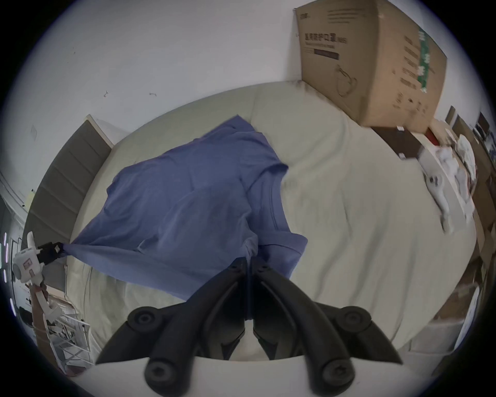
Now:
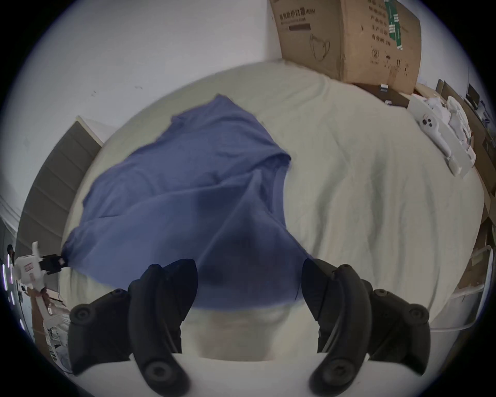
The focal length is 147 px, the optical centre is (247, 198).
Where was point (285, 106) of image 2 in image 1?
[306, 161]
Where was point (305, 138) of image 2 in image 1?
[320, 206]
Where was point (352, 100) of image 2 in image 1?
[366, 155]
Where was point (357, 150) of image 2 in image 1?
[359, 221]
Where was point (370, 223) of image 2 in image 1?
[353, 284]
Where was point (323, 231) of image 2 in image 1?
[319, 289]
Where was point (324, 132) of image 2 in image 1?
[336, 200]
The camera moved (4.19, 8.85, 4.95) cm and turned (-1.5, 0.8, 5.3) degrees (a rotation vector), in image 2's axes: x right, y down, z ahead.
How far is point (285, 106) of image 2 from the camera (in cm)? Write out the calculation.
Match in image 1: (306, 161)
Lens distortion: too large to triangulate
Estimated depth ≈ 26.2 cm
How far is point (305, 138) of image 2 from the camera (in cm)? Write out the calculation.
Match in image 1: (320, 206)
Lens distortion: too large to triangulate
Estimated depth ≈ 20.3 cm
